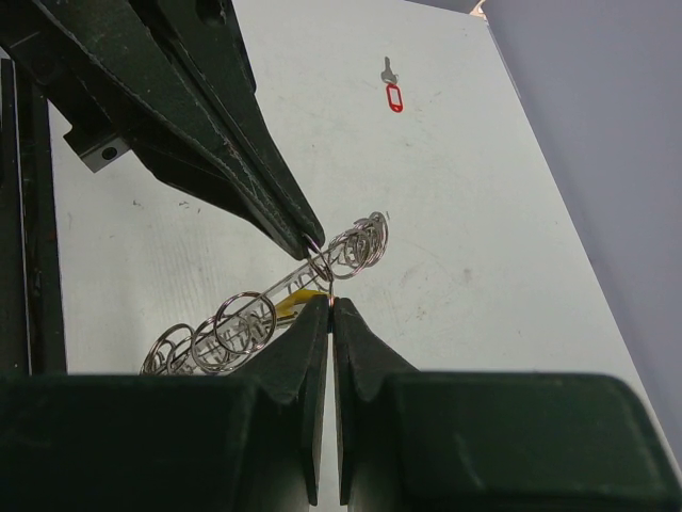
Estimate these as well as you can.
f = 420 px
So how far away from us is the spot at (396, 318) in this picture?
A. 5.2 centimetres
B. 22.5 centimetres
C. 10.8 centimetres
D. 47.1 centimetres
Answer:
D.
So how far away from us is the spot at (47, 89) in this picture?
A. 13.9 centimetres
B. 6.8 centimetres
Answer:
A.
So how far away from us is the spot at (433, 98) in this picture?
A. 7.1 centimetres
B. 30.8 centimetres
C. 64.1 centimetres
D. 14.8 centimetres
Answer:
C.
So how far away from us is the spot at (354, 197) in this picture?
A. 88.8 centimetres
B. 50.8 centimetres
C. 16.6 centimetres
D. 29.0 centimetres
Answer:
B.
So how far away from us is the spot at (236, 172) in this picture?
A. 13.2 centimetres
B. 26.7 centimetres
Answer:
A.
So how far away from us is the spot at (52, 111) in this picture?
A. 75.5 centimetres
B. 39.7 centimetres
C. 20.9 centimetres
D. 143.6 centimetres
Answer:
B.
